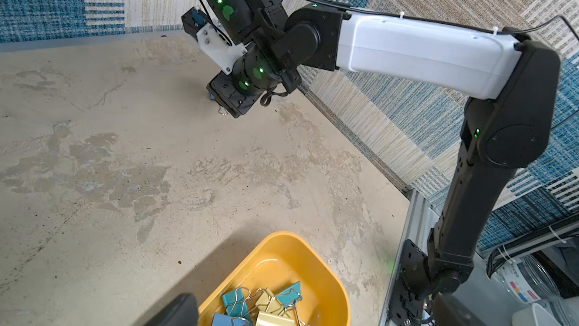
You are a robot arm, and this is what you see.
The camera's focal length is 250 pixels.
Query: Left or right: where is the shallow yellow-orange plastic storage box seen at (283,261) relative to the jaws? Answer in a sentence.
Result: From the hand's current position, the shallow yellow-orange plastic storage box seen at (283,261) is to the left.
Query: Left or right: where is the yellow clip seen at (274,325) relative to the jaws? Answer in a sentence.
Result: From the hand's current position, the yellow clip seen at (274,325) is to the left.
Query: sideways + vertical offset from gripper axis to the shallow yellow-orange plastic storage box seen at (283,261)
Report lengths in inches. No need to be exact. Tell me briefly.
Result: Move 2 inches left and 9 inches down.
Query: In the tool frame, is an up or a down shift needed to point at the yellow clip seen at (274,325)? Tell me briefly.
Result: It's down in the gripper's frame.
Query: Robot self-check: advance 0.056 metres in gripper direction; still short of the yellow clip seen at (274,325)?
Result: yes
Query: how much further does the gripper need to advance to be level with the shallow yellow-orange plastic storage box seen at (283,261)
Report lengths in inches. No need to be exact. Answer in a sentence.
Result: In the gripper's forward direction, the gap from the tips to the shallow yellow-orange plastic storage box seen at (283,261) measures 9 inches.
